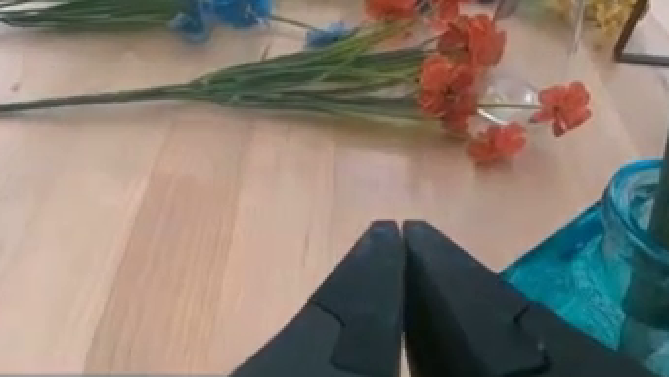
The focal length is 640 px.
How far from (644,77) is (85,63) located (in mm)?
386

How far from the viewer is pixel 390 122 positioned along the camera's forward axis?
14.80 inches

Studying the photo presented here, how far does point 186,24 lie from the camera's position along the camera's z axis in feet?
1.373

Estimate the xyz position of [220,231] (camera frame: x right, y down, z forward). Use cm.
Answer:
(-5.4, 2.0, 30.7)

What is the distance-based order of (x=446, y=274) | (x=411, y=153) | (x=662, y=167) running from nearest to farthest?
(x=446, y=274) → (x=662, y=167) → (x=411, y=153)

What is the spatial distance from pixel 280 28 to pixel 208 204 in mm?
178

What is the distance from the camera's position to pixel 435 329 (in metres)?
0.081

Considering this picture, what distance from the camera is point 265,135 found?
0.362 m

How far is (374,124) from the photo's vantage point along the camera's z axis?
380mm

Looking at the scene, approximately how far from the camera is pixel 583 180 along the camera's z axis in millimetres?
367

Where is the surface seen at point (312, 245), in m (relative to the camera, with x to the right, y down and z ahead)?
(-0.011, 0.027, 0.308)

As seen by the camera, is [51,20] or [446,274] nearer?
[446,274]

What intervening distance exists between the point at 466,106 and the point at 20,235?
0.241 meters

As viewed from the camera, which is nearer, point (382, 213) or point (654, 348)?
point (654, 348)

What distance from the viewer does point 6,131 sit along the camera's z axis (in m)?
0.337

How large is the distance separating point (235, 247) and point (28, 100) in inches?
6.26

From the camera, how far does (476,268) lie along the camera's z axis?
0.284 ft

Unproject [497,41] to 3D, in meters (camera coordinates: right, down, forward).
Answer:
(0.101, -0.090, 0.387)

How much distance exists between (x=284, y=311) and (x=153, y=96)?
161 mm

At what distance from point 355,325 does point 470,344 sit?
12mm

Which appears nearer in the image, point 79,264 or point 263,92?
point 79,264

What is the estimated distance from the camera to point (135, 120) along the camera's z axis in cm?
35.6

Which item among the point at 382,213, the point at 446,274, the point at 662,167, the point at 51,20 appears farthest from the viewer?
the point at 51,20
